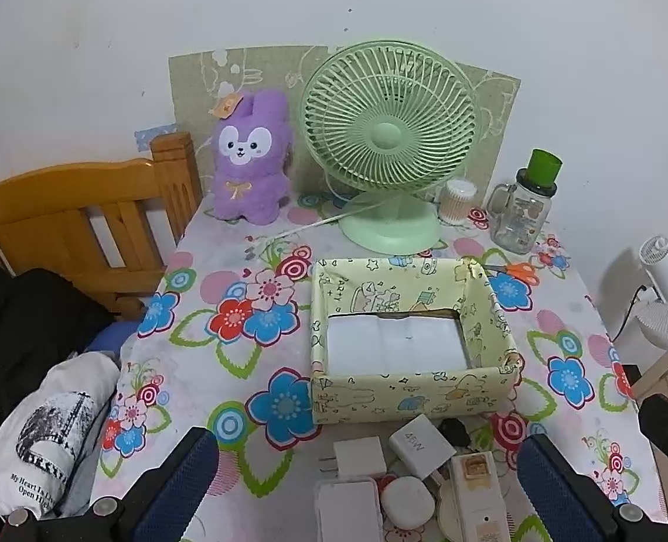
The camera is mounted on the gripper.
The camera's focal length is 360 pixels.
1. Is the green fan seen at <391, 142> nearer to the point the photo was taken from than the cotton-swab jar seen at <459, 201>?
yes
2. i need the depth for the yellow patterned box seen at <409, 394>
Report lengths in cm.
30.7 cm
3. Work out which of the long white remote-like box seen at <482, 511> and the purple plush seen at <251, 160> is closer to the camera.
the long white remote-like box
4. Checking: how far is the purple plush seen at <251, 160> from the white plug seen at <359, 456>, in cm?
45.3 cm
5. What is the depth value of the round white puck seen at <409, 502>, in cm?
27.6 cm
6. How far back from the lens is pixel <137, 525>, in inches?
2.2 in
